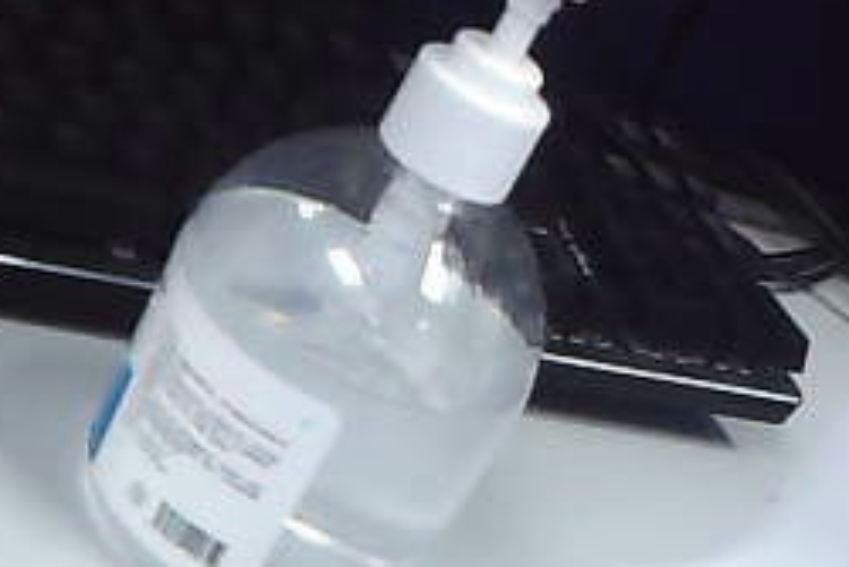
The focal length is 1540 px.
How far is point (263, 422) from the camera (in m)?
0.310
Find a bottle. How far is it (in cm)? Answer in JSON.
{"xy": [334, 354], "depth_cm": 30.8}
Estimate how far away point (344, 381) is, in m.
0.310
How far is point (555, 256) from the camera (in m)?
0.491
